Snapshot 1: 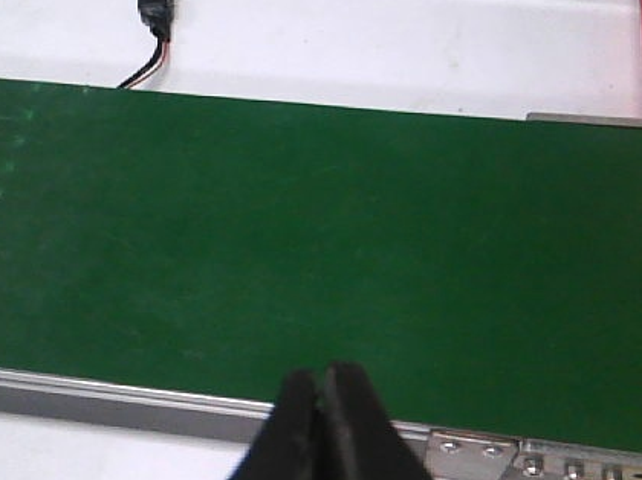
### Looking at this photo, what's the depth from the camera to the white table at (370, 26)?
47.4 cm.

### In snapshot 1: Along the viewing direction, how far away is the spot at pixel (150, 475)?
35.2 cm.

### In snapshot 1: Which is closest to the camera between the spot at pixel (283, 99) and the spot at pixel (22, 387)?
The spot at pixel (22, 387).

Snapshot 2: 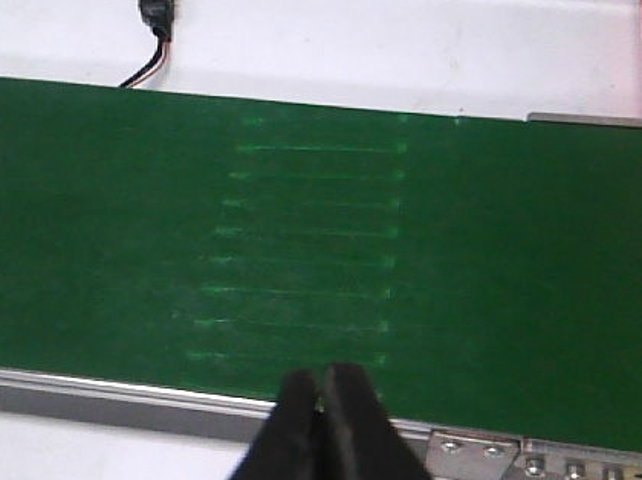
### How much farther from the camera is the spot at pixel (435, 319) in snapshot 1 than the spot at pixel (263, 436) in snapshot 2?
21.7 cm.

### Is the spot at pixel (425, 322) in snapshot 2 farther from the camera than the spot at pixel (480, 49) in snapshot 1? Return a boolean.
False

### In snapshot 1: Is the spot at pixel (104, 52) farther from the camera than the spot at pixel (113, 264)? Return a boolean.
True

